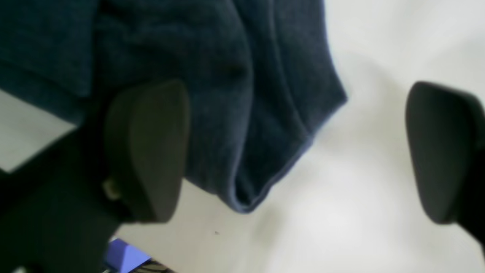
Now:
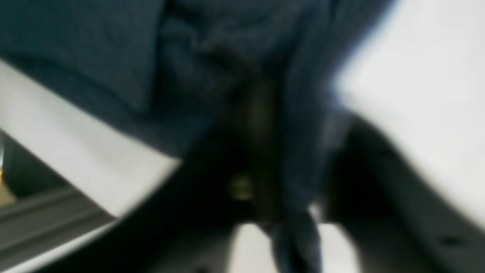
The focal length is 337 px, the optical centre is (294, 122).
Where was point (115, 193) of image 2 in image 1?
hidden
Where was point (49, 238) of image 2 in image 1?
out of view
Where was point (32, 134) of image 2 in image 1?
out of view
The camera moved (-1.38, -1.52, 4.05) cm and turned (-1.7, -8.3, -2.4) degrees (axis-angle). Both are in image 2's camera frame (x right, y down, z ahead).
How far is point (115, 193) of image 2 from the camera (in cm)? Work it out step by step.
Same point in image 1: hidden, so can't triangulate
Depth ≈ 18.1 cm
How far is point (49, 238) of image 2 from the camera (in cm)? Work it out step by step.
Same point in image 1: out of view, so can't triangulate
Depth ≈ 22.9 cm
